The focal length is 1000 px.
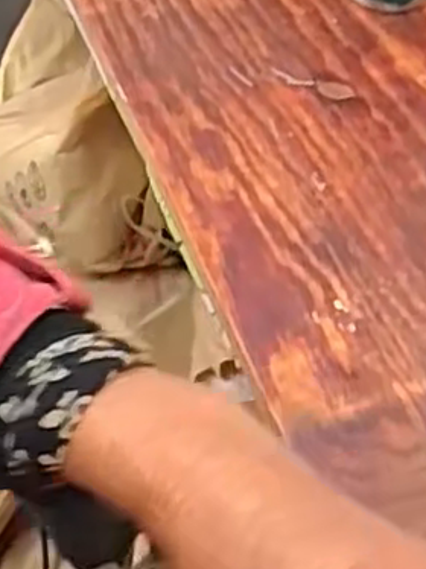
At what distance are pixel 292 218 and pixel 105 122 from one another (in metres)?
0.428

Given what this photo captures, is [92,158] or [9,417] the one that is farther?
[92,158]

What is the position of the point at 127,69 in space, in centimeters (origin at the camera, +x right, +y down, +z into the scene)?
(-5.5, -13.6, 63.4)

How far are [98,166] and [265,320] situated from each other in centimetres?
49.8

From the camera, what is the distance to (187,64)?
24.52 inches

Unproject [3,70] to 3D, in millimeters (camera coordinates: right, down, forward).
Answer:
(-277, -284, 1312)

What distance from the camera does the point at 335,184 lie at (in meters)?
0.557

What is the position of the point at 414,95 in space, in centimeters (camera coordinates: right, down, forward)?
(11.9, -11.3, 61.2)

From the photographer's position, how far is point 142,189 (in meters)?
0.954

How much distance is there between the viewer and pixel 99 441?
0.993 feet

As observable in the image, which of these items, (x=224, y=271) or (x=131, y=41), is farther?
(x=131, y=41)

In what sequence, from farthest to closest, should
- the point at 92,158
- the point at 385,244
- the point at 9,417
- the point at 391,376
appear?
the point at 92,158 → the point at 385,244 → the point at 391,376 → the point at 9,417

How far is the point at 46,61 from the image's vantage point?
128.7cm

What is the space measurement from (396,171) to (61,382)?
1.015 feet

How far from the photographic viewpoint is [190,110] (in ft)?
1.963

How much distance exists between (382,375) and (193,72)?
0.239m

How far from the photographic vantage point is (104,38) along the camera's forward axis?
65.2cm

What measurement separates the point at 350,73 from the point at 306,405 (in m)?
0.246

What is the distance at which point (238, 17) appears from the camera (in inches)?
26.05

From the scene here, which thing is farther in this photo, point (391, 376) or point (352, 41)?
point (352, 41)

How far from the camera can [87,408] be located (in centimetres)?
30.6

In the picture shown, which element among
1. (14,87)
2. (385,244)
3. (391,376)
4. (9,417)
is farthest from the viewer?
(14,87)

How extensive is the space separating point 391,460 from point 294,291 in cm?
10.0
